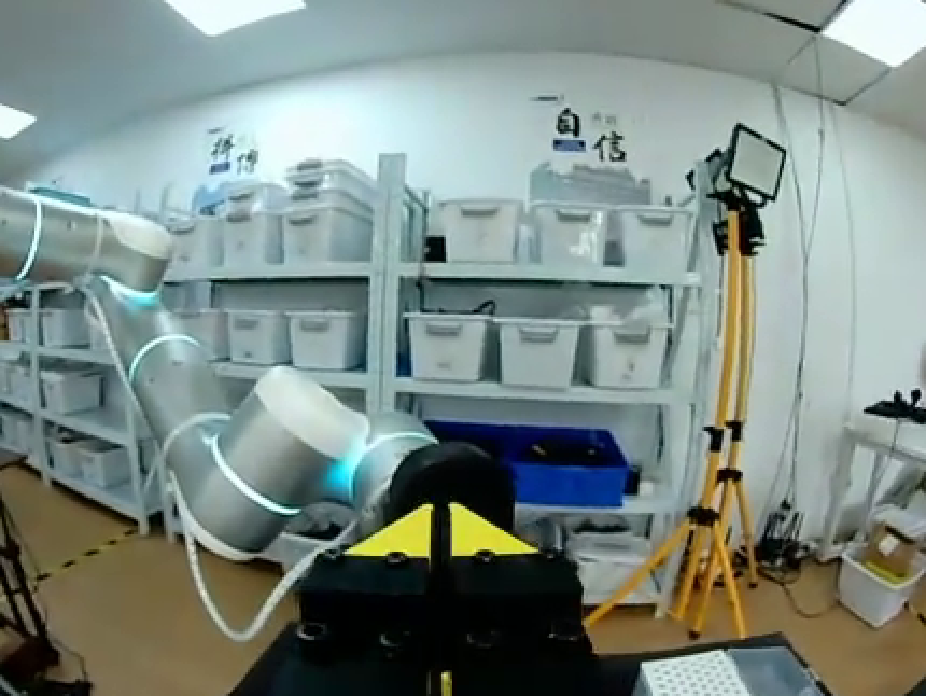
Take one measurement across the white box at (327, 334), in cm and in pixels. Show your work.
Physical size: about 23.1 cm
Edges: (327, 311), (327, 369)
Apparent size = 369 - 311 = 58 px
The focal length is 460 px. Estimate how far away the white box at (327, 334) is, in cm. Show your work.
Depth = focal length * physical size / apparent size = 460 * 23.1 / 58 = 183.2 cm
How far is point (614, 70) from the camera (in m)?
1.957
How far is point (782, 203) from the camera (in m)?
1.818
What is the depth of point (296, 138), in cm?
227.4
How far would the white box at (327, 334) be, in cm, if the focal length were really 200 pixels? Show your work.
Depth = focal length * physical size / apparent size = 200 * 23.1 / 58 = 79.7 cm
